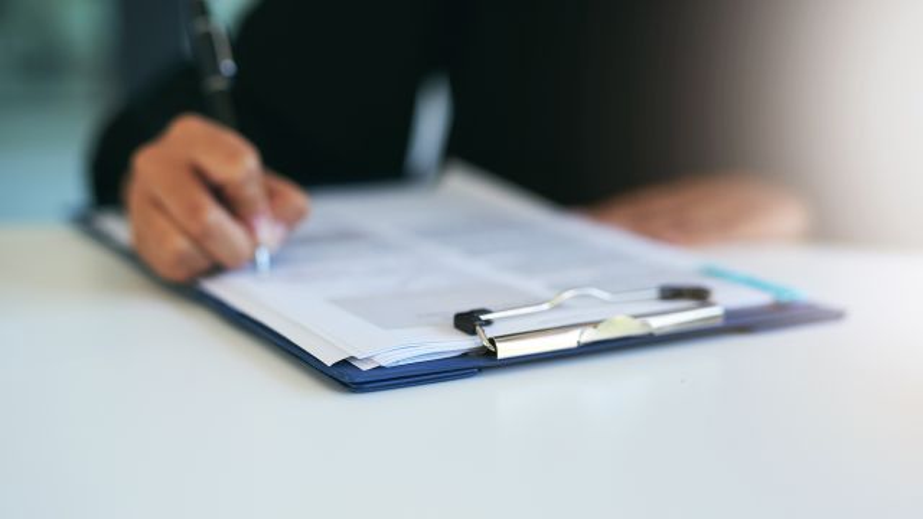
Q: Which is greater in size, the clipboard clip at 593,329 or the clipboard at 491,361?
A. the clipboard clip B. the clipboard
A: B.
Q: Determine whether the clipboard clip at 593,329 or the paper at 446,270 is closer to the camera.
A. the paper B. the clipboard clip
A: B.
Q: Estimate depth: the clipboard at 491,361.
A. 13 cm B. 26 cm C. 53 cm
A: C.
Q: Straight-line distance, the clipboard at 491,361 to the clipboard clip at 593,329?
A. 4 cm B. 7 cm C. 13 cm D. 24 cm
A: A.
